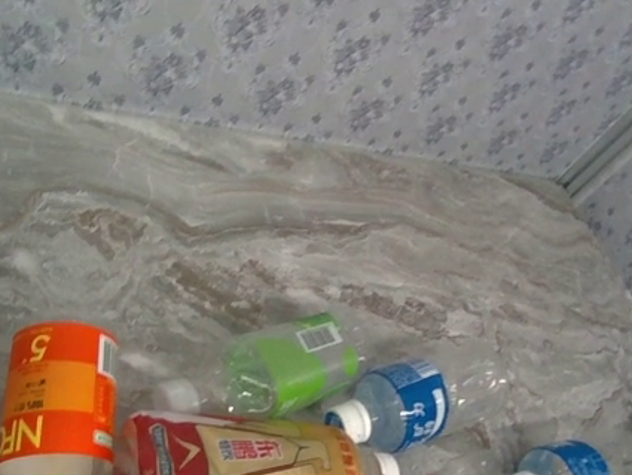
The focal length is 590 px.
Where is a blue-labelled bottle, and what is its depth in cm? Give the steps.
Location: (408, 401)
Opposite edges: (403, 362), (430, 438)
Size in the image = √((430 - 403)² + (438 - 362)²) = 81 px
Physical size ≈ 5.9 cm
Distance from the camera = focal length · physical size / size in the image = 590 · 5.9 / 81 = 43.0 cm
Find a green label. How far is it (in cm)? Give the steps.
Location: (308, 361)
Opposite edges: (281, 327), (307, 405)
Size in the image = √((307 - 281)² + (405 - 327)²) = 82 px
Physical size ≈ 5.7 cm
Distance from the camera = focal length · physical size / size in the image = 590 · 5.7 / 82 = 41.0 cm
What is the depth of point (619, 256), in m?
0.888
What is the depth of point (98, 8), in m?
0.462
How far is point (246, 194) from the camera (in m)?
0.547
